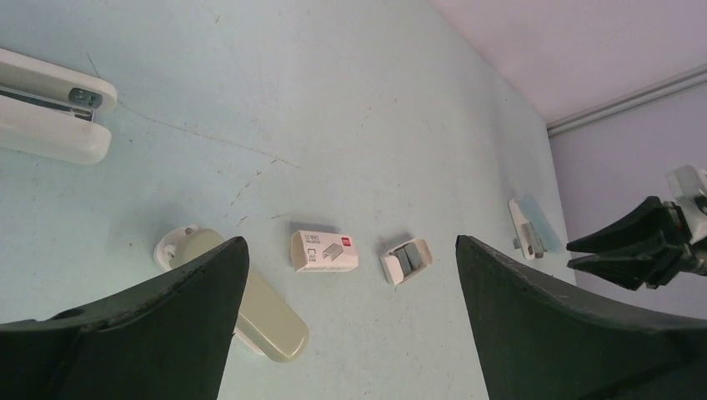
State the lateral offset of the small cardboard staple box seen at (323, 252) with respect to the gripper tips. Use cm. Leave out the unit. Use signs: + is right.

-2.4

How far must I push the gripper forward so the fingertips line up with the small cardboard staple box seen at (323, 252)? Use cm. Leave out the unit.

6.9

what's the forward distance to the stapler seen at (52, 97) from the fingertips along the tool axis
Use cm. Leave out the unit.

8.7

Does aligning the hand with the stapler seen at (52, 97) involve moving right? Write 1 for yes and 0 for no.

0

